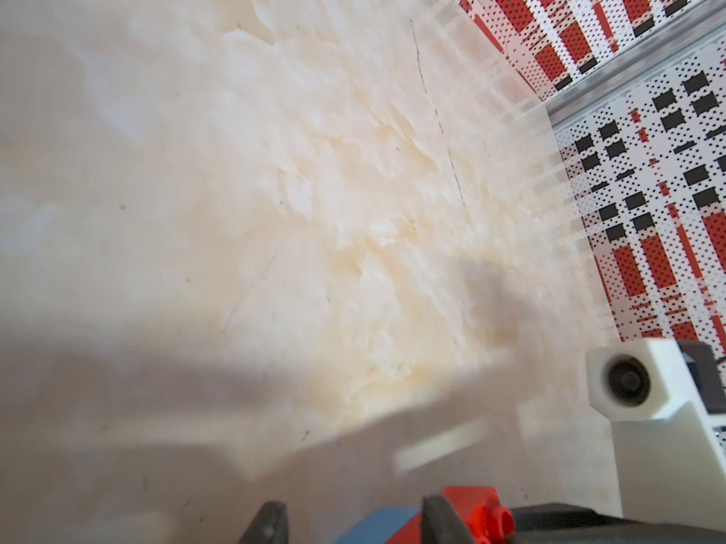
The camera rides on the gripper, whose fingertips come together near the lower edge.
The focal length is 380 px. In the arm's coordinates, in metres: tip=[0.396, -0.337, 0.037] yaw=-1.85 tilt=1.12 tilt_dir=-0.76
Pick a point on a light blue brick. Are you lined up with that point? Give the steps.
Light blue brick: pixel (366, 541)
Where the gripper would land if lowered vertically: (286, 515)
Offset right in the image: about 0.024 m
Offset up in the image: about -0.008 m
Image right, in the arm's axes = (cos(yaw), sin(yaw)) = (cos(-1.85), sin(-1.85)) = (-0.276, -0.961)
Image up, in the arm's axes = (-sin(yaw), cos(yaw)) = (0.961, -0.276)
Move = offset right * image right + offset up * image up = 0.024 * (-0.276, -0.961) + (-0.008) * (0.961, -0.276) = (-0.014, -0.021) m
New position = tip + move = (0.396, -0.337) + (-0.014, -0.021) = (0.382, -0.358) m
Distance to move = sqrt((-0.014)^2 + (-0.021)^2) = 0.025 m
Lined up (within 0.02 m)? 0.025 >= 0.02, so no
